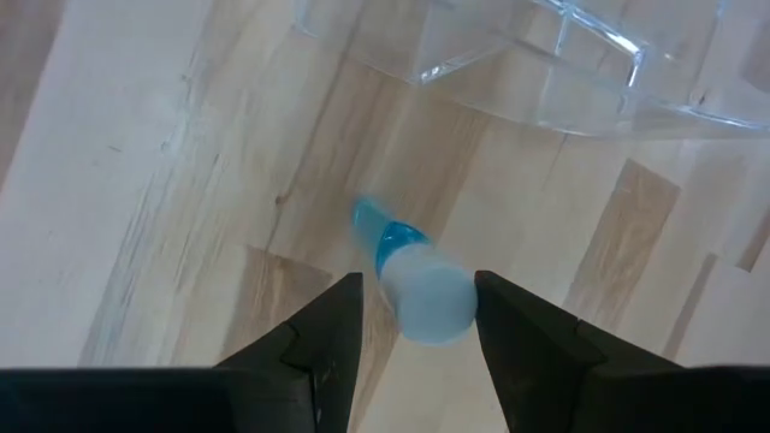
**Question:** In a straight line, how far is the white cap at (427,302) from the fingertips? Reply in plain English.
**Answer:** The white cap at (427,302) is 0.4 inches away.

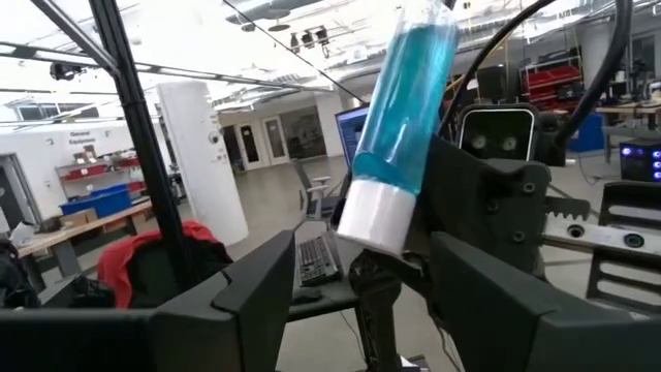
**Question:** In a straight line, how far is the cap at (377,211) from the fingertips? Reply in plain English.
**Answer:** The cap at (377,211) is 0.5 inches away.

